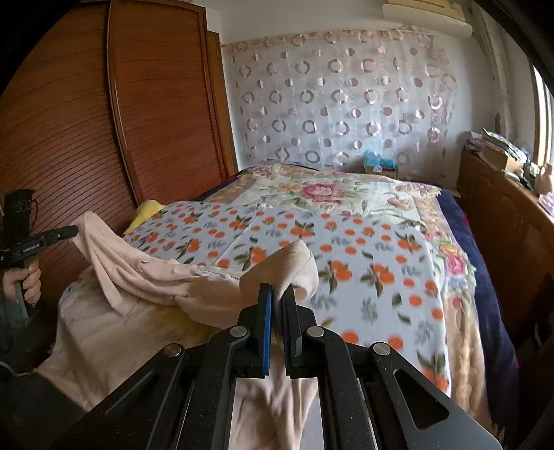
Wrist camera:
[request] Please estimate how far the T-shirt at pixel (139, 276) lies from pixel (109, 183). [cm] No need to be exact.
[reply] 79 cm
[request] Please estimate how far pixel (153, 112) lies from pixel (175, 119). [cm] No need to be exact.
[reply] 16 cm
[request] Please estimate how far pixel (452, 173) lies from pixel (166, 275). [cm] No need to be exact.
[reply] 227 cm
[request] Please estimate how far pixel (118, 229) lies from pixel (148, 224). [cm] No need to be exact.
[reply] 61 cm
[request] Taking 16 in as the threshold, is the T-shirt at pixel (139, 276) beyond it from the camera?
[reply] No
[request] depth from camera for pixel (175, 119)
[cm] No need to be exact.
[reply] 94 cm
